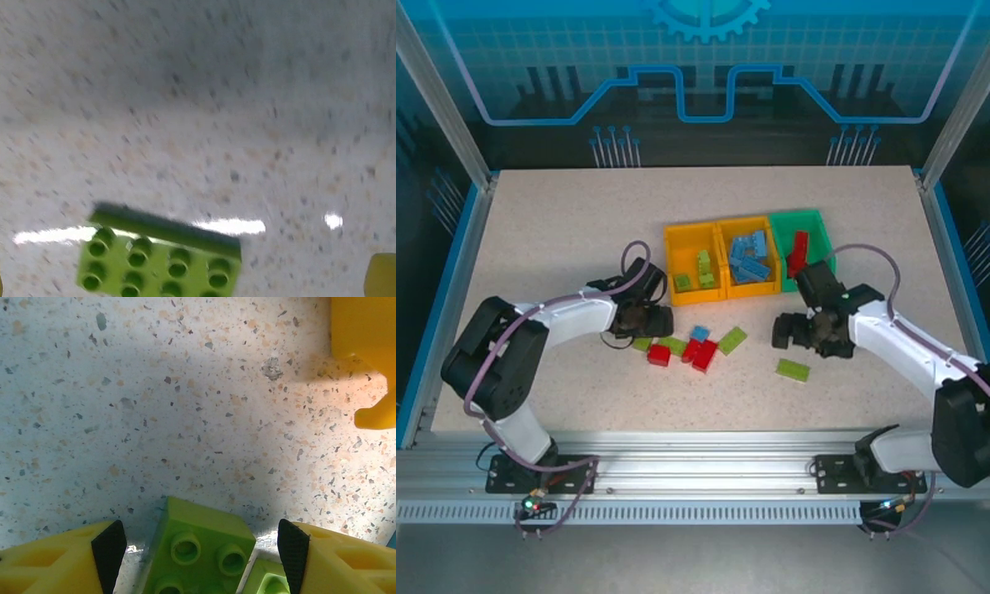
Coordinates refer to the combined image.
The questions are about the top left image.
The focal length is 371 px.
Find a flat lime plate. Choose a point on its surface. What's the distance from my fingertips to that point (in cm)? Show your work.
Where the fingertips would meet: at (181, 272), depth ≈ 9.3 cm
Flat lime plate: at (161, 268), depth ≈ 14.8 cm
Forward = object depth - fingertip depth = 14.8 - 9.3 = 5.5 cm
Right of the fingertips ≈ -0.7 cm
Down from the fingertips ≈ 1.9 cm
Distance = √(forward² + right² + down²) = √(5.5² + (-0.7)² + 1.9²) = 5.9 cm
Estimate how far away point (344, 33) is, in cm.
12.7
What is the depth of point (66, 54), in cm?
14.0
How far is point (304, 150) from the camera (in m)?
0.139
